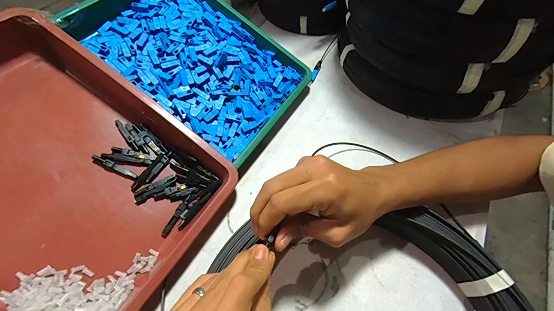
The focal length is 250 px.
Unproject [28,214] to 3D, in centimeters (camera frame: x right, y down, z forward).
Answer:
(-27.9, 6.6, 28.4)

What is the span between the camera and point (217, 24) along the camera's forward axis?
0.430m

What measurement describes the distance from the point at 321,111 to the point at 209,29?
0.769 feet

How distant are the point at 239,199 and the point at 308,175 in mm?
161

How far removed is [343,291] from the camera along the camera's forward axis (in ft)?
0.905

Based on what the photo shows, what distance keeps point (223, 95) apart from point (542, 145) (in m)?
0.398

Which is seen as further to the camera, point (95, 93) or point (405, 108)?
point (405, 108)

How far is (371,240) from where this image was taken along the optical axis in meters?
0.304

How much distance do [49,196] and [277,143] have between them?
0.292 meters

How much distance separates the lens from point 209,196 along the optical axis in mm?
331

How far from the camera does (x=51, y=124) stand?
321 millimetres

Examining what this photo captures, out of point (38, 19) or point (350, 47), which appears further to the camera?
point (350, 47)

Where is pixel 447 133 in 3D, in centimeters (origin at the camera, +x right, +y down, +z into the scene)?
(26.1, -3.4, 38.6)

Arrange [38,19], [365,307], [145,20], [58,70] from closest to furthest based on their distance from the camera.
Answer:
[365,307], [38,19], [58,70], [145,20]

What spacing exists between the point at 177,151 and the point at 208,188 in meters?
0.067

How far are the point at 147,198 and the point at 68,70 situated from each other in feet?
0.696

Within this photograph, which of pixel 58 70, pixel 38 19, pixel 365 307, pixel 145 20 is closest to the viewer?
pixel 365 307

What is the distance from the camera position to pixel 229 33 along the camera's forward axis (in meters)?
0.430

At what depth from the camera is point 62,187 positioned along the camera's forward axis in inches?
11.87

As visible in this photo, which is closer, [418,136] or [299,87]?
[418,136]

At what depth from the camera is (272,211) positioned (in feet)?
0.664

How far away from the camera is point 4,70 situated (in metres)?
0.325

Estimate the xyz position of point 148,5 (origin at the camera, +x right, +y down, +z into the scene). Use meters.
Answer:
(-0.208, -0.243, 0.409)
